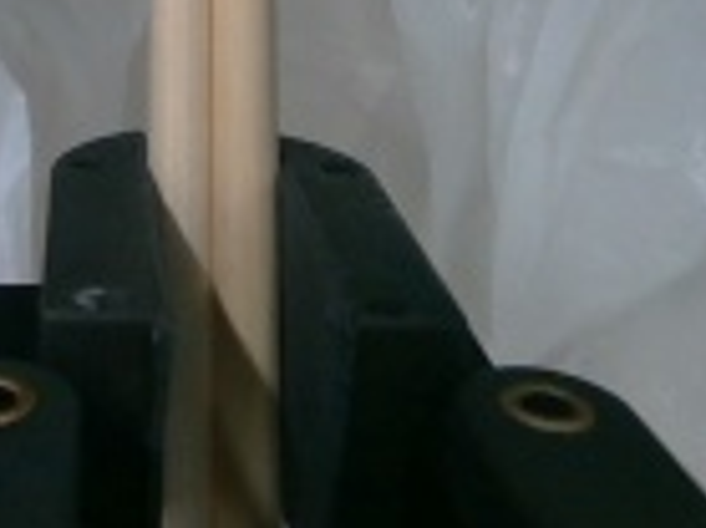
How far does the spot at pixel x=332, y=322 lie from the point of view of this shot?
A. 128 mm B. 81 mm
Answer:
B.
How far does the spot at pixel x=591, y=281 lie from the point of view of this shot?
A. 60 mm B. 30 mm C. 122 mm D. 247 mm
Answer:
D.
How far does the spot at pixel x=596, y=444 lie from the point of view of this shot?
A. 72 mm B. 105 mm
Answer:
A.
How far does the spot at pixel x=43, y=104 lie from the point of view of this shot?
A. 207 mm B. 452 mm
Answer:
A.
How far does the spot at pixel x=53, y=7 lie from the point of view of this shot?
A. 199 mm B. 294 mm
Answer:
A.
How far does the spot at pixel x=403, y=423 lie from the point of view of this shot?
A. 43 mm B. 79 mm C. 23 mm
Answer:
B.
